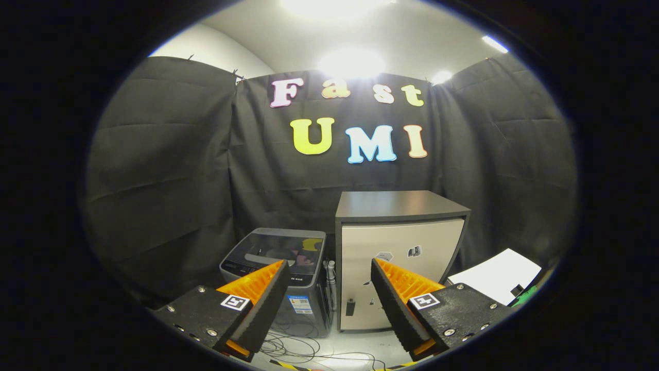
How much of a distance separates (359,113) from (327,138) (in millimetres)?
332

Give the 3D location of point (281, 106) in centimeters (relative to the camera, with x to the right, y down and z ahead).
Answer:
(-38.5, -74.1, 106.9)

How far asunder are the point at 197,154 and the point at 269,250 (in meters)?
0.774

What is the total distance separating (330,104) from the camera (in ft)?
3.600

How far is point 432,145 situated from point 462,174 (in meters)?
0.370

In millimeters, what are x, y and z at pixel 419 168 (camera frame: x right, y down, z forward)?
(655, -211, 1138)

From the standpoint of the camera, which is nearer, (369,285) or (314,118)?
(369,285)

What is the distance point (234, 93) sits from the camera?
95.7 cm

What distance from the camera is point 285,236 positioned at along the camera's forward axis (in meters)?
0.736

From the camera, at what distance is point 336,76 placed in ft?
3.510

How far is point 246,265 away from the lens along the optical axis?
528mm

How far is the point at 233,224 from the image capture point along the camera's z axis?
101.0 cm

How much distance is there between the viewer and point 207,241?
79.5 cm

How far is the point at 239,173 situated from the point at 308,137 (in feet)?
1.850

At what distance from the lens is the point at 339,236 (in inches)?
15.74

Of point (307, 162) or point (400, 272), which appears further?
point (307, 162)

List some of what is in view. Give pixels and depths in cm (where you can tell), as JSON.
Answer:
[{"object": "small fridge-like cabinet", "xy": [397, 258], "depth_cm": 39.4}, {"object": "white sheet", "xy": [497, 281]}, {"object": "small grey top-loading washing machine", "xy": [302, 269], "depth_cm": 53.3}]

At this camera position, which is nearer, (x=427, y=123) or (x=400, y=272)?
(x=400, y=272)
